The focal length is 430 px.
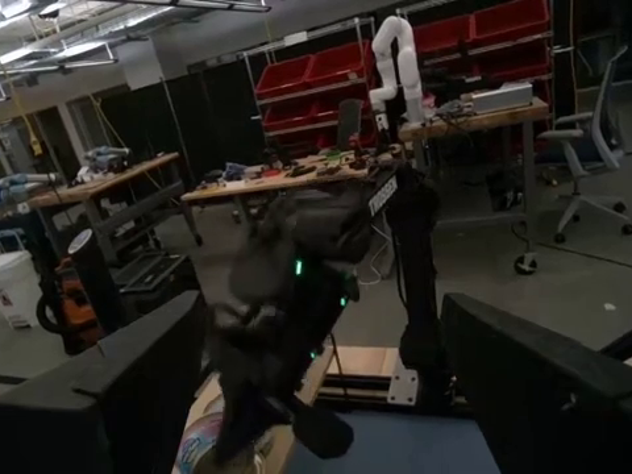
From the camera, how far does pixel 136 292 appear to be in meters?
2.350

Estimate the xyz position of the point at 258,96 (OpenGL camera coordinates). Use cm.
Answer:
(-58.0, 139.9, -423.2)

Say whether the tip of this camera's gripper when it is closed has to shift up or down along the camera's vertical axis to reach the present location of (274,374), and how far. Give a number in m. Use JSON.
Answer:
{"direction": "down", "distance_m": 0.099}

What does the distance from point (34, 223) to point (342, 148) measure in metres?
2.592

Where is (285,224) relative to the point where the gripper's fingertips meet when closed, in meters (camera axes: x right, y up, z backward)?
(-0.030, 0.031, -0.258)

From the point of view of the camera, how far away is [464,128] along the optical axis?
7.962ft

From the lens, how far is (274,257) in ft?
1.172

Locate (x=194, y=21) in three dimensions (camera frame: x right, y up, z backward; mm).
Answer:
(-1484, 2612, -5072)

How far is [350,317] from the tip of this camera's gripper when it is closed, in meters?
2.583

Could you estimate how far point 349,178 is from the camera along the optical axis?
284.4 cm

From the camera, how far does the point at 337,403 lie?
0.815 m

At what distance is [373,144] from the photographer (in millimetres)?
3213

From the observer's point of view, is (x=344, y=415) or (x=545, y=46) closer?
(x=344, y=415)

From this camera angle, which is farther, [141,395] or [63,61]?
[63,61]

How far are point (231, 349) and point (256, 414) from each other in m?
0.071

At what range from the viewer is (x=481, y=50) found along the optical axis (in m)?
3.816

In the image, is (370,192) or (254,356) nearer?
(254,356)

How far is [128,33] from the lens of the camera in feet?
17.120

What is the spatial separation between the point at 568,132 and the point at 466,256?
3.323 feet

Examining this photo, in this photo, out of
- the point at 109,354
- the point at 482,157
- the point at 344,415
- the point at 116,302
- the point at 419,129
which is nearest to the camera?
the point at 109,354

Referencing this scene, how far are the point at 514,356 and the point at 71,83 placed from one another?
639.5 cm

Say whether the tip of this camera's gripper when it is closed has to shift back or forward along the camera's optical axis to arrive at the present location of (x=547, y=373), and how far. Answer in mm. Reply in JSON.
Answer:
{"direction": "back", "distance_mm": 37}

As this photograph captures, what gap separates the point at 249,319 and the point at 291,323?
0.125ft

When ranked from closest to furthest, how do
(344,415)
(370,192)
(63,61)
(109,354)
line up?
(109,354), (370,192), (344,415), (63,61)

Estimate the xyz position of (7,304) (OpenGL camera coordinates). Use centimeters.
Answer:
(-244.6, -53.7, -318.2)

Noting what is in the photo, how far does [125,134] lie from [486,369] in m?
5.658

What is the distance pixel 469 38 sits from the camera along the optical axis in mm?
3854
